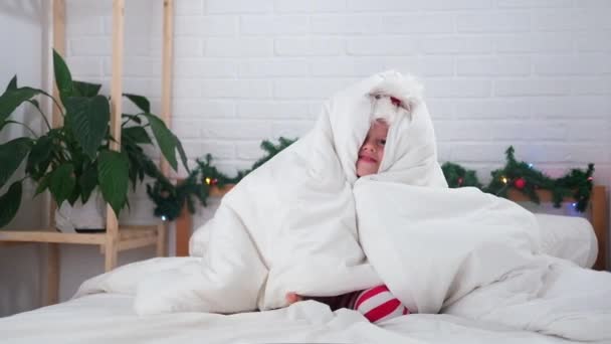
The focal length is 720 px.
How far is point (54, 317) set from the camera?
1596mm

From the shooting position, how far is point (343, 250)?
1.80 metres

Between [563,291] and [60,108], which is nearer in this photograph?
[563,291]

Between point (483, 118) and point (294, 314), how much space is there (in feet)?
5.03

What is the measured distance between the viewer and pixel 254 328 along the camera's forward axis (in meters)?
1.43

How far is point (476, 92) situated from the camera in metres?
2.84

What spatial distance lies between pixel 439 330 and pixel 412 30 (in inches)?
65.8

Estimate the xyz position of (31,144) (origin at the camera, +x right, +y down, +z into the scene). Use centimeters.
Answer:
(-98, -10, 257)

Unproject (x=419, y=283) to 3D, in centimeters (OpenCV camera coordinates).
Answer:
(27, 27, 172)

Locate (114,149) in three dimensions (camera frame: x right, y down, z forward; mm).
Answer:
(-711, -84, 2672)

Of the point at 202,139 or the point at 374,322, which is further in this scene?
the point at 202,139

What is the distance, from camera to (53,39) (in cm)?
304

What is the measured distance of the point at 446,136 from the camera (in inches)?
113

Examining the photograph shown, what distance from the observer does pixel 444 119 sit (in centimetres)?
286

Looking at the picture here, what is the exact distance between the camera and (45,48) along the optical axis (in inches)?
121

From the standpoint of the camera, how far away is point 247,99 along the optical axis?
2.99 meters

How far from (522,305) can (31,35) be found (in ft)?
7.54

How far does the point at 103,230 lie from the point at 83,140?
0.50 meters

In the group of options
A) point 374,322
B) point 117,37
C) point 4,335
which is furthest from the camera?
point 117,37

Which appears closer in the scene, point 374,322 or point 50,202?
point 374,322

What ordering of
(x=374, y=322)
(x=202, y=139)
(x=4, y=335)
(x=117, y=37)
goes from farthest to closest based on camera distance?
(x=202, y=139) → (x=117, y=37) → (x=374, y=322) → (x=4, y=335)

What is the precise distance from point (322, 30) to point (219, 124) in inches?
22.6

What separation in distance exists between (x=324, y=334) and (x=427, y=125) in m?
0.85
